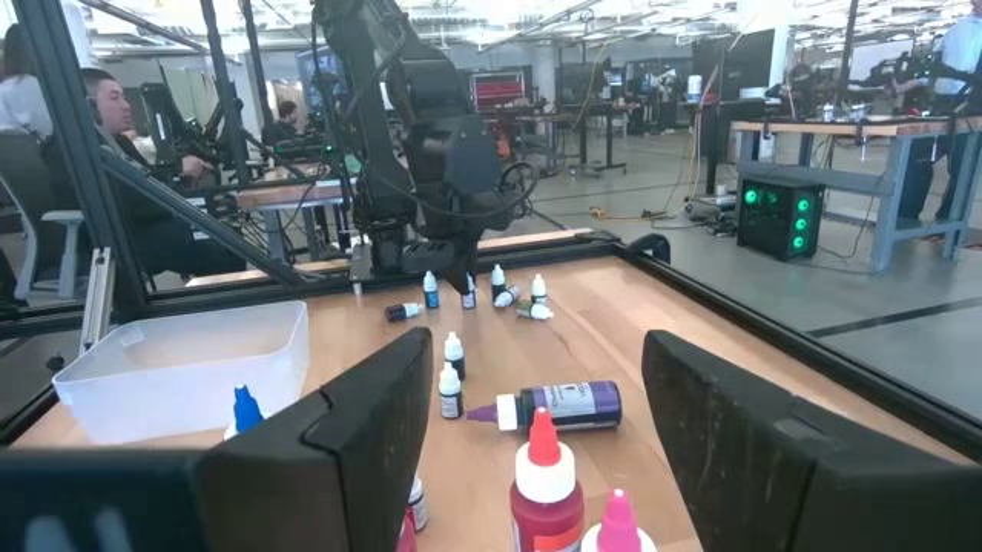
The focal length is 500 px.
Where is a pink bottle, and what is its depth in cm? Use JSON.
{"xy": [547, 491], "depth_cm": 21.5}
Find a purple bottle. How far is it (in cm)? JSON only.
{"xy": [580, 404], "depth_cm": 37.9}
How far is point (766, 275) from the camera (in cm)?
295.1
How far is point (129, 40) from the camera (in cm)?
346.5
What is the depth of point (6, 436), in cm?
44.1
